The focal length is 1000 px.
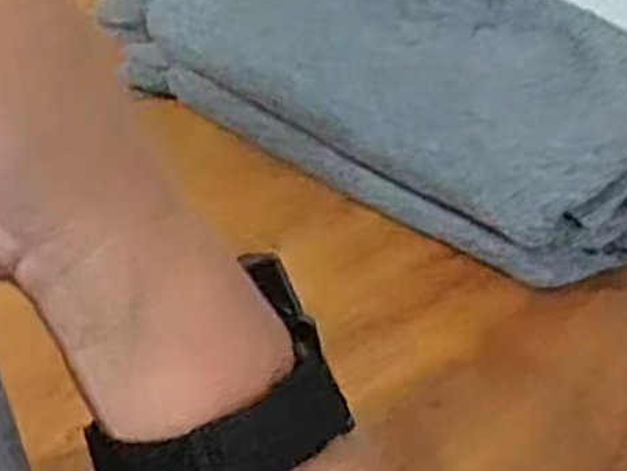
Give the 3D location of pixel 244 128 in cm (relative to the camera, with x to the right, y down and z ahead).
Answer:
(-4.1, -6.2, 59.2)

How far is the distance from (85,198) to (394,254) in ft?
1.051

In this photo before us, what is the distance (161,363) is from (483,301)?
1.050ft

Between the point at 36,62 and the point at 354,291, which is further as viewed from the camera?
the point at 354,291

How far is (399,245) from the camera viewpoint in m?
0.541

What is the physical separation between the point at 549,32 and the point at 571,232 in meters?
0.145

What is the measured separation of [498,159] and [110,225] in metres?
0.318

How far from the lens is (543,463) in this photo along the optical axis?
17.82 inches

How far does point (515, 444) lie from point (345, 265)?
0.126 meters

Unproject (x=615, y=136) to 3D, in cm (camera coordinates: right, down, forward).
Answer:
(14.9, -4.8, 51.5)

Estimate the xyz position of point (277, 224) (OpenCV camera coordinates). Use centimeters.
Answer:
(-2.0, -0.6, 54.5)

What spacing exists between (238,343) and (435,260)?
313mm

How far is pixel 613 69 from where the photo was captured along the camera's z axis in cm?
55.4

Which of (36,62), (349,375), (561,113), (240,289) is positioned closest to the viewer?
(36,62)

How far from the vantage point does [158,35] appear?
61.1 centimetres

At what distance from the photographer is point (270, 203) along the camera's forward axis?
55.7 cm

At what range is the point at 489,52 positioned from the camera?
22.80 inches

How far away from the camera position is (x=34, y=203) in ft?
0.742

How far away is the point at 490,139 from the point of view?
1.700ft

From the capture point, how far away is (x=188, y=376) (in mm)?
238

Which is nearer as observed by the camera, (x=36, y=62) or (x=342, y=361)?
(x=36, y=62)

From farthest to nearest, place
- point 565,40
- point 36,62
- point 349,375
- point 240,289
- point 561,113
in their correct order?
point 565,40
point 561,113
point 349,375
point 240,289
point 36,62
